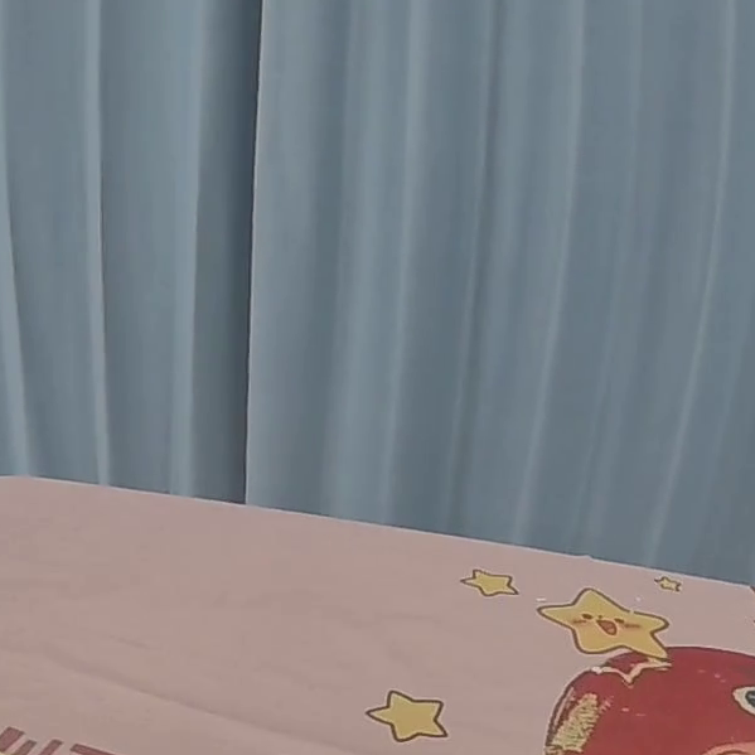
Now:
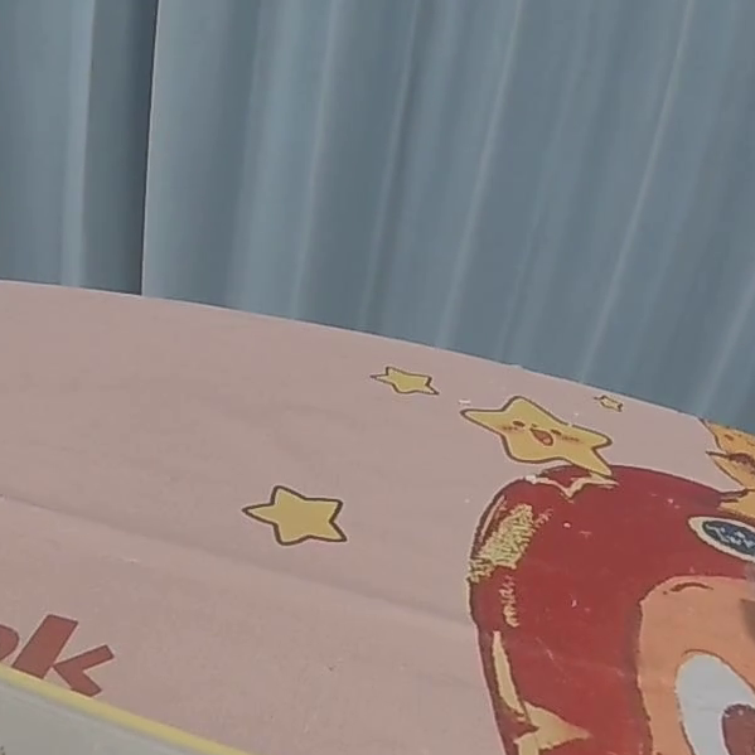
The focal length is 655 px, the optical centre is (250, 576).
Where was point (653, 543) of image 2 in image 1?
[699, 717]
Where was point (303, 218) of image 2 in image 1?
[389, 406]
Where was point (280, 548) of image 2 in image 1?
[396, 745]
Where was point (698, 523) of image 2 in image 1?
[742, 694]
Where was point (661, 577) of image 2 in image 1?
[704, 748]
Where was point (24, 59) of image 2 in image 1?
[135, 268]
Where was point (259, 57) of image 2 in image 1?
[342, 263]
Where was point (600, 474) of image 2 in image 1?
[656, 657]
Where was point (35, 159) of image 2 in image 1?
[148, 356]
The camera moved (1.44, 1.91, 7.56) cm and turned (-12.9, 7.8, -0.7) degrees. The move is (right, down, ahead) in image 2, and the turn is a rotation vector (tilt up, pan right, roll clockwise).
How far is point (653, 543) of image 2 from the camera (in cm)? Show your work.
Same point in image 1: (699, 717)
Lens distortion: too large to triangulate
Depth ≈ 25.3 cm
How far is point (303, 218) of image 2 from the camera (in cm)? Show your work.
Same point in image 1: (389, 406)
Lens distortion: too large to triangulate
Depth ≈ 79.6 cm
